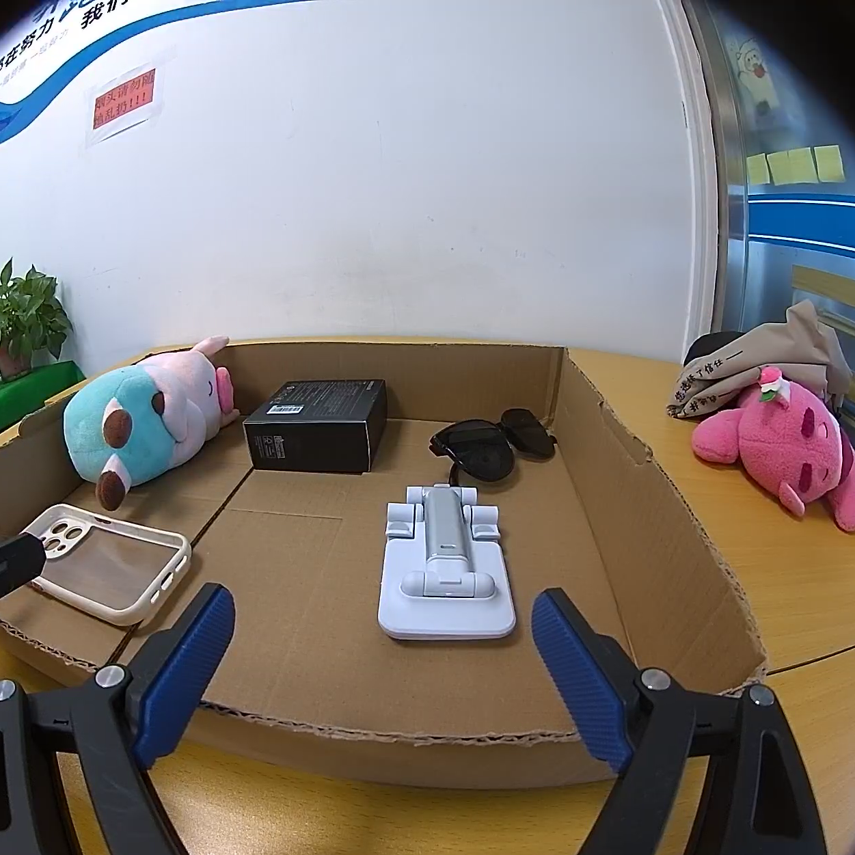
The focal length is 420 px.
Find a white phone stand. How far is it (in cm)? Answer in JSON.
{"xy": [445, 578], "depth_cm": 18.5}
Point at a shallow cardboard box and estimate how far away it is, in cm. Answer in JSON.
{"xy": [312, 689], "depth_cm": 16.1}
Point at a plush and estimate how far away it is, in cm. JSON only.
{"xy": [138, 421], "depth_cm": 26.9}
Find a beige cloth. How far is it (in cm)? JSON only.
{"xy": [715, 387], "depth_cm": 39.4}
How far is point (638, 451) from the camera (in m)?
0.189
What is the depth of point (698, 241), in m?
0.614
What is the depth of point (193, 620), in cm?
8.7
